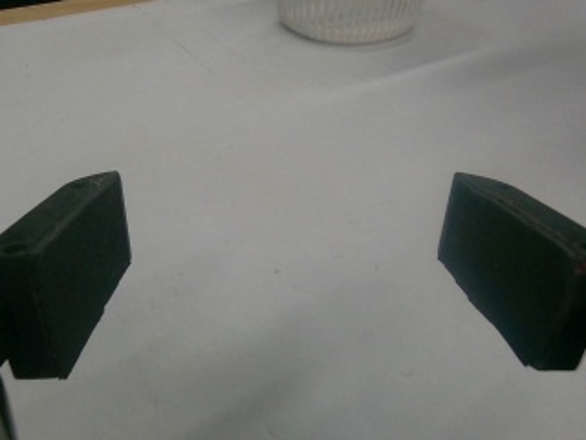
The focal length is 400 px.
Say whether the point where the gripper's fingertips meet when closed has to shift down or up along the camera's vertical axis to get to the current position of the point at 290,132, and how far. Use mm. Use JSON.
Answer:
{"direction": "up", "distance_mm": 48}

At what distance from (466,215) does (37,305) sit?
3.56 inches

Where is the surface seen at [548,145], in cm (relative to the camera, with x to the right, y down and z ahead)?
(15.6, -4.6, 25.3)

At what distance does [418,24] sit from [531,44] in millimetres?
99

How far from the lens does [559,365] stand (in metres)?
0.076

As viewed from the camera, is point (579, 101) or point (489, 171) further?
point (579, 101)

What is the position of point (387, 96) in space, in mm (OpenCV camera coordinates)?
(64, -85, 279)

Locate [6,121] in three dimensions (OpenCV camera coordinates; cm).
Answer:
(-16.9, -5.8, 22.3)

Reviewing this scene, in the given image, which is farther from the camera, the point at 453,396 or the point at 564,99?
the point at 564,99

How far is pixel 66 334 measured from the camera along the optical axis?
0.072m

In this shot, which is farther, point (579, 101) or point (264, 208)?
point (579, 101)

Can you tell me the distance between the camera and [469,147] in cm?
24.4

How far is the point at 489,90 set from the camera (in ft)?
0.971

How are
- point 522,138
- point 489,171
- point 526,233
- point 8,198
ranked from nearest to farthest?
1. point 526,233
2. point 8,198
3. point 489,171
4. point 522,138

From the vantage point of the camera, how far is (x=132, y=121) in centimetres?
23.3

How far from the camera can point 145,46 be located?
30.4 cm

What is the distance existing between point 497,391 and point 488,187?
0.286ft

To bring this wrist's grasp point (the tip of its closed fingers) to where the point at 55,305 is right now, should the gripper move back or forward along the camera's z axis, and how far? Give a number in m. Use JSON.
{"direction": "back", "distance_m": 0.039}

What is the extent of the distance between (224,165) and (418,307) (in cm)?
11.9

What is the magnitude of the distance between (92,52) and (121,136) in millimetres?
118

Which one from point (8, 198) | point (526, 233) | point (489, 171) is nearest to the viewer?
point (526, 233)

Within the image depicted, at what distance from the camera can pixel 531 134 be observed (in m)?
0.260

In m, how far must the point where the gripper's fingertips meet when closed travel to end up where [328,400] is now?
0.071

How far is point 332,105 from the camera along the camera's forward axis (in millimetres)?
264

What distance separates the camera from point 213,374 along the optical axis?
135mm

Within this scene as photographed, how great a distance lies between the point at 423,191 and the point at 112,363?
0.165m

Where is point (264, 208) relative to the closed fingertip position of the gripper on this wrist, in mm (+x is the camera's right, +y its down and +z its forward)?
(-12, -1, 85)
